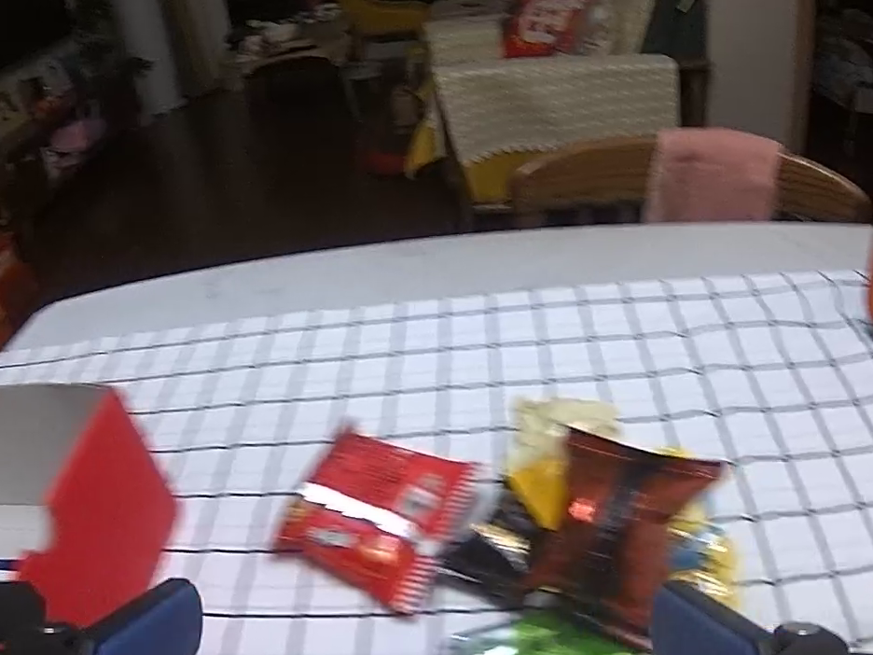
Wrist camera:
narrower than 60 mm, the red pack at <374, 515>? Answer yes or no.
no
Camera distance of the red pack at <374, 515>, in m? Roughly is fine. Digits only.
0.38
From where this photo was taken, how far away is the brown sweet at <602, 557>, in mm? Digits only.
305
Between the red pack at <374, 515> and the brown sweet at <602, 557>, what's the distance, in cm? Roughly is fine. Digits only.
13
